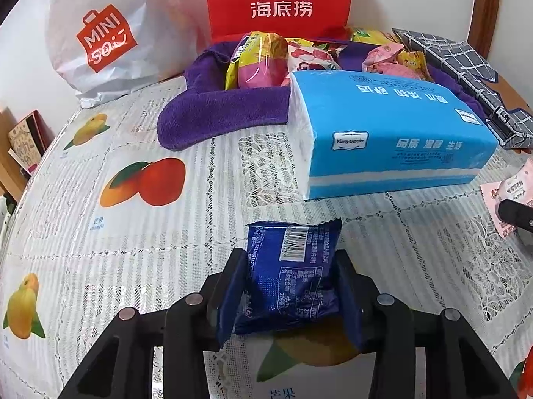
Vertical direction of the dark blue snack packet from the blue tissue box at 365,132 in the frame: down
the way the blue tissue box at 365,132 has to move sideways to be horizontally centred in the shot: left.
